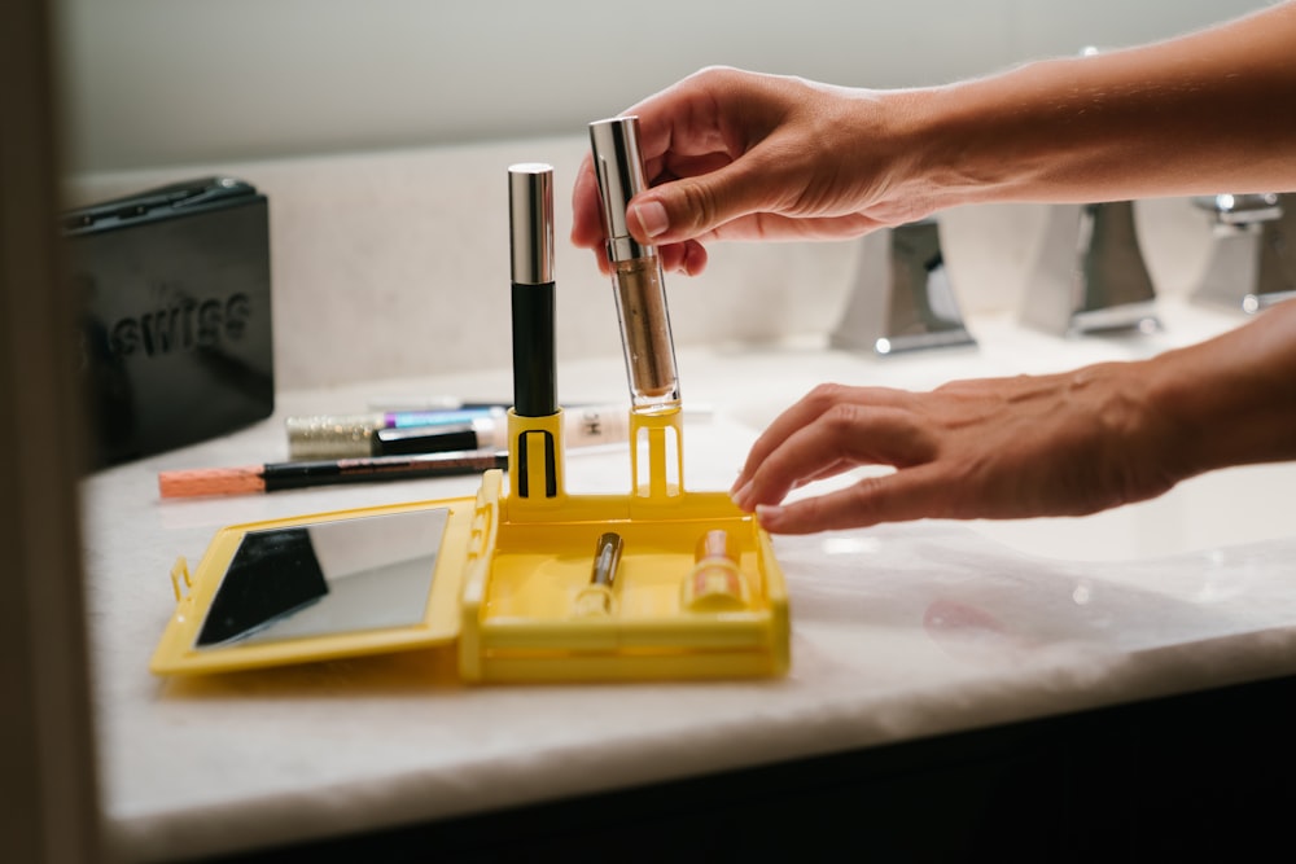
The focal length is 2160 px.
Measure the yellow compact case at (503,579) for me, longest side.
7.7in

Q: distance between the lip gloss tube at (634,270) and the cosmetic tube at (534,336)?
1.6in

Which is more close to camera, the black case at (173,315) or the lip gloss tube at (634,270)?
the lip gloss tube

